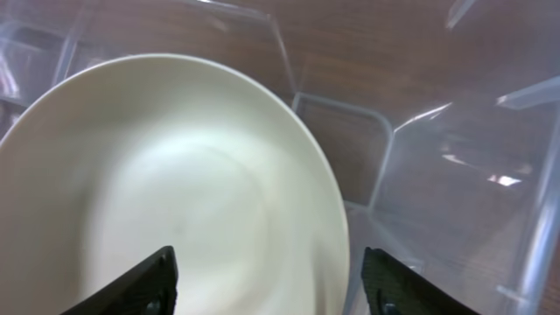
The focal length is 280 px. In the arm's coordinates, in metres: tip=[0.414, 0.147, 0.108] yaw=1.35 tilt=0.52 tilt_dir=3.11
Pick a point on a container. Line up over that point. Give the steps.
Container: pixel (432, 121)
Spot straight below the gripper: (290, 227)
Offset right in the picture ≈ 0.098 m
Offset up in the picture ≈ 0.069 m
Picture right, in the arm's axes = (cos(yaw), sin(yaw)) = (cos(1.35), sin(1.35)) = (0.219, 0.976)
Picture up, in the arm's axes = (-sin(yaw), cos(yaw)) = (-0.976, 0.219)
Move = offset right · picture right + offset up · picture up = 0.098 · (0.219, 0.976) + 0.069 · (-0.976, 0.219) = (-0.046, 0.111) m
Target = tip + move = (0.414, 0.147) + (-0.046, 0.111) = (0.368, 0.258) m
Distance to move = √((-0.046)² + 0.111²) = 0.120 m
Lined up to begin with (within 0.02 m)? 0.120 ≥ 0.02, so no
